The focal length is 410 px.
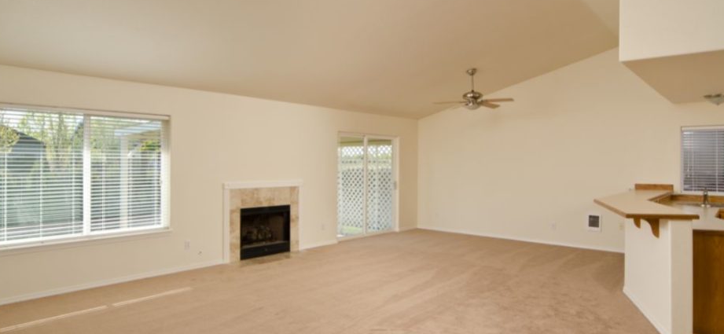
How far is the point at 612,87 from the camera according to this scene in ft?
19.4

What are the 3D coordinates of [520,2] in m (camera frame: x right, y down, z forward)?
(1.57, -1.62, 4.00)

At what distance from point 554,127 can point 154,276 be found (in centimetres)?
595

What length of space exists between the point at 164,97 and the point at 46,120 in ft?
3.61

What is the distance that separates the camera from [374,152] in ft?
24.1

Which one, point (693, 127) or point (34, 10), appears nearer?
point (34, 10)

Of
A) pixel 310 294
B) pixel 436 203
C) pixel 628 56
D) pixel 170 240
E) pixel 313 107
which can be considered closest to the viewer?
pixel 628 56

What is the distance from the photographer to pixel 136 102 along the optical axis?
4432mm

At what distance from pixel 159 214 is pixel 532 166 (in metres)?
5.49

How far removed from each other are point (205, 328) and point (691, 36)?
4.02 m

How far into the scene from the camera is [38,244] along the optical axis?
3.87m

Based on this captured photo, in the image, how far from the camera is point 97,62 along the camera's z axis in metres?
3.83

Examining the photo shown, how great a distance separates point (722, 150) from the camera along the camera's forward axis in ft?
17.2

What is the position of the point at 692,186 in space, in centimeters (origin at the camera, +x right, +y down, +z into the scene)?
(441, 26, 544)

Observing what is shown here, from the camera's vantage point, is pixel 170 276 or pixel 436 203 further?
pixel 436 203

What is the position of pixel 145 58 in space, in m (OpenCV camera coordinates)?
(-2.04, -1.02, 3.88)

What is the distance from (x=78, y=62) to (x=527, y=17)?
4.46m

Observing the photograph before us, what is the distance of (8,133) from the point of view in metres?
3.79

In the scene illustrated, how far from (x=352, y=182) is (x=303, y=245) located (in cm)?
148

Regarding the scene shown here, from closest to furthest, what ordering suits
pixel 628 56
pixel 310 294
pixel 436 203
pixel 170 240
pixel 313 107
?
pixel 628 56, pixel 310 294, pixel 170 240, pixel 313 107, pixel 436 203

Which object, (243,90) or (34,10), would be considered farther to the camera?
(243,90)

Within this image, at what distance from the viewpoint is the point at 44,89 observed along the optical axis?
12.7ft

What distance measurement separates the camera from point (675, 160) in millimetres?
5481
